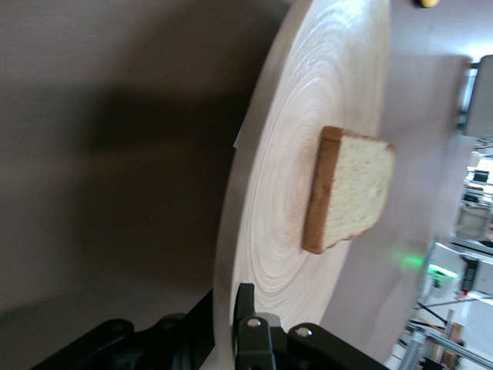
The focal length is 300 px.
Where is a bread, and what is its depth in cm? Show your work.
Location: (353, 173)
Edge pixels: (340, 240), (360, 134)
Size in pixels = sqrt((360 - 340)^2 + (240 - 134)^2) = 108 px
Real size ≈ 9.3 cm
Depth = focal length * real size / size in pixels = 300 * 9.3 / 108 = 25.8 cm
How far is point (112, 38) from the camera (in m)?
0.141
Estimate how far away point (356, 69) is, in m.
0.244
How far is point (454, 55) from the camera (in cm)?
70.7
